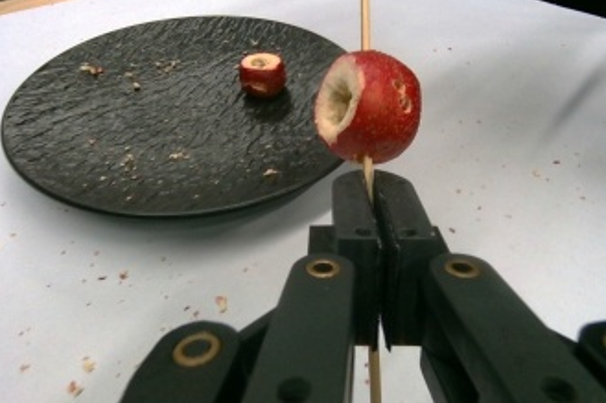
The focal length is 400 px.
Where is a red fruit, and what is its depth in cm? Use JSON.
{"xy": [367, 105], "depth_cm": 9.1}
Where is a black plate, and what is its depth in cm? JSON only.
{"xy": [172, 148], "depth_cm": 22.0}
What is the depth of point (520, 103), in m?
0.29
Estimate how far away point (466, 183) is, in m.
0.23
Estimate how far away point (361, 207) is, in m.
0.09
